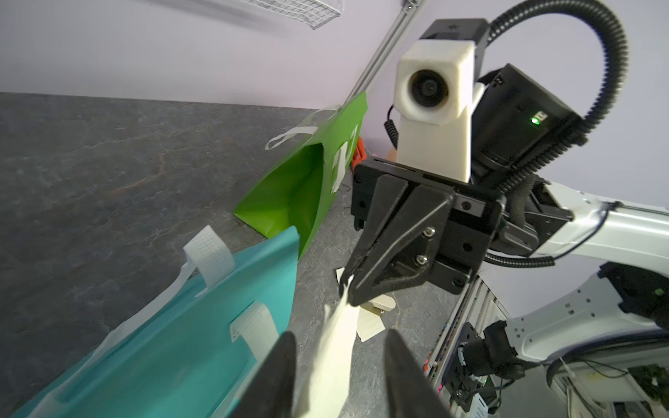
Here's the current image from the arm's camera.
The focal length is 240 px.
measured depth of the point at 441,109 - 11.5 cm
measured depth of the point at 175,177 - 42.8 cm
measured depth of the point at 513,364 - 45.6 cm
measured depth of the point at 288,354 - 8.2 cm
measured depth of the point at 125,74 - 44.1 cm
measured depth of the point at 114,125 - 41.8 cm
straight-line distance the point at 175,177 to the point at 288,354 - 44.5 cm
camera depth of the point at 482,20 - 10.8 cm
